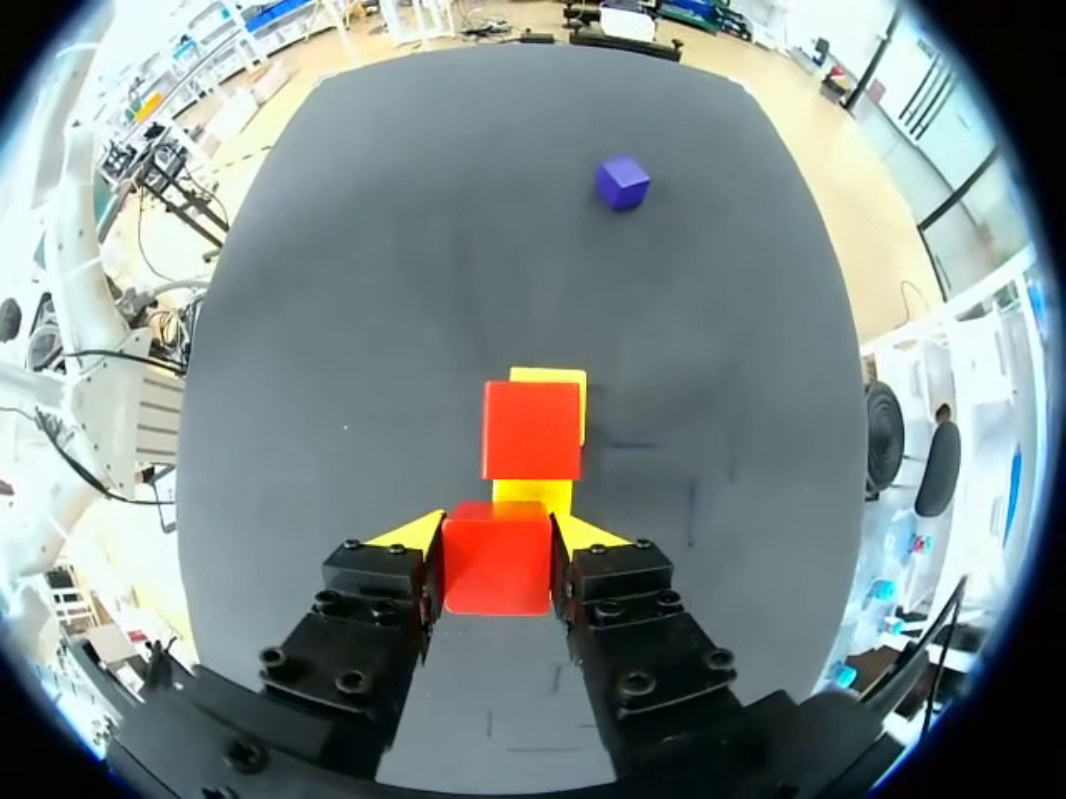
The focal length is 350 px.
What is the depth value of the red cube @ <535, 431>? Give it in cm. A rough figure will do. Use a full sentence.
The range from the camera to the red cube @ <535, 431> is 11 cm.
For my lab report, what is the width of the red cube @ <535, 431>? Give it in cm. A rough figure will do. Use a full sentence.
The physical width of the red cube @ <535, 431> comes out to 3 cm.
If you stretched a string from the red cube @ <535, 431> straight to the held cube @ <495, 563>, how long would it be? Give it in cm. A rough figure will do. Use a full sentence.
The distance separating the red cube @ <535, 431> and the held cube @ <495, 563> is roughly 4 cm.
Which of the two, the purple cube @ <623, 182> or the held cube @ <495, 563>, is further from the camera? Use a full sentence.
Between the held cube @ <495, 563> and the purple cube @ <623, 182>, the one that lies farther from the camera is the purple cube.
